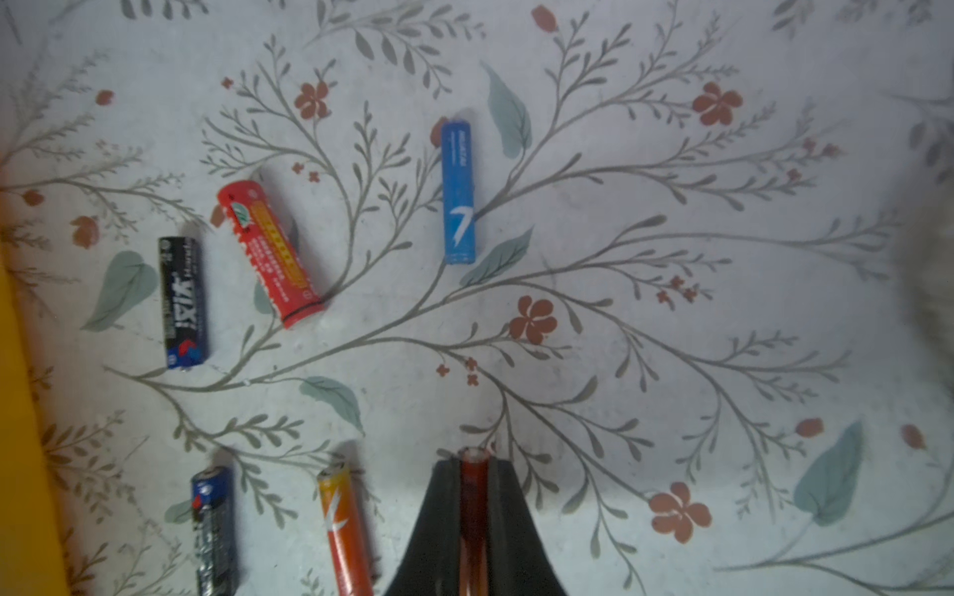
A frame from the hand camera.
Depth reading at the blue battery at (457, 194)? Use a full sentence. Looking through the camera, the blue battery at (457, 194) is about 4.2 inches away.
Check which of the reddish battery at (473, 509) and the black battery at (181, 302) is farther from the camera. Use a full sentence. In terms of distance to the camera, between the reddish battery at (473, 509) and the black battery at (181, 302) the larger belongs to the black battery.
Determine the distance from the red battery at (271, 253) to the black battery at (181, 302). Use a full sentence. The 3D distance between the red battery at (271, 253) and the black battery at (181, 302) comes to 1.5 inches.
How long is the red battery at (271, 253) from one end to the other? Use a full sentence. A ruler laid along the red battery at (271, 253) would read about 1.8 inches.
